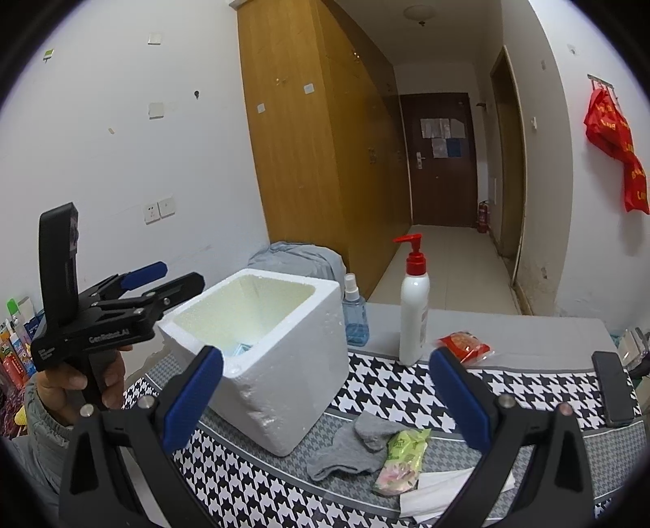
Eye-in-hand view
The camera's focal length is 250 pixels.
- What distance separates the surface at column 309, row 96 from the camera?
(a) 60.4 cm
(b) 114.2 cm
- b
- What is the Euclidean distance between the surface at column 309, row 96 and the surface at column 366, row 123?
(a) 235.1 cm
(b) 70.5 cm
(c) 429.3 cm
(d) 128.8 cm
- b
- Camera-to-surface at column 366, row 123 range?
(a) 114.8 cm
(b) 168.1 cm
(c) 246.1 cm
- b
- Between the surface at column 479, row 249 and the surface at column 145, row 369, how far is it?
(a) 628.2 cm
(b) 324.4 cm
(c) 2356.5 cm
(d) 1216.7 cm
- b
